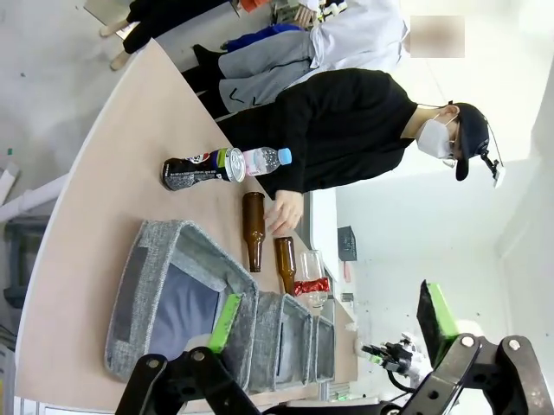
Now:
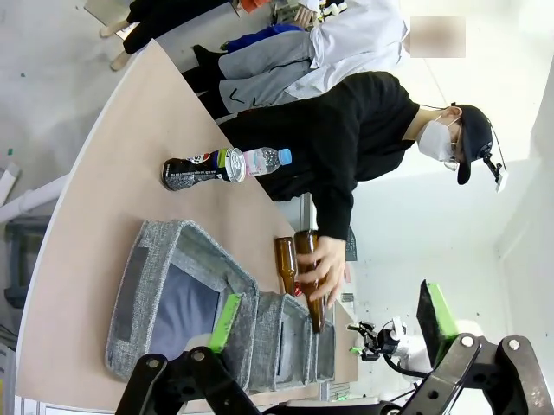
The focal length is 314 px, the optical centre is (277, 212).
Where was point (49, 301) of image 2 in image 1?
[48, 301]
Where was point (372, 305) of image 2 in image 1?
[372, 305]
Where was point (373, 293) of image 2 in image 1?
[373, 293]
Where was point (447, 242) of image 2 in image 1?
[447, 242]
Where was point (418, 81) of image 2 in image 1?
[418, 81]
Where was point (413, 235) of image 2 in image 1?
[413, 235]
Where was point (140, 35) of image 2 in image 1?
[140, 35]
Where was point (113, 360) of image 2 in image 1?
[113, 360]
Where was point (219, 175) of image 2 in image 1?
[218, 175]
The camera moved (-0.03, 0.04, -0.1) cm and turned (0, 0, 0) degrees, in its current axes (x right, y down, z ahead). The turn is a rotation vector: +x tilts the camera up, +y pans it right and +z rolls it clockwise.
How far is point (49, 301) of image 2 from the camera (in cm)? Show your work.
Same point in image 1: (48, 301)
Lens distortion: too large to triangulate
Estimated depth ≈ 27.7 cm
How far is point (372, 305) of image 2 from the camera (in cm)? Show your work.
Same point in image 1: (372, 305)
Lens distortion: too large to triangulate
Estimated depth ≈ 353.6 cm
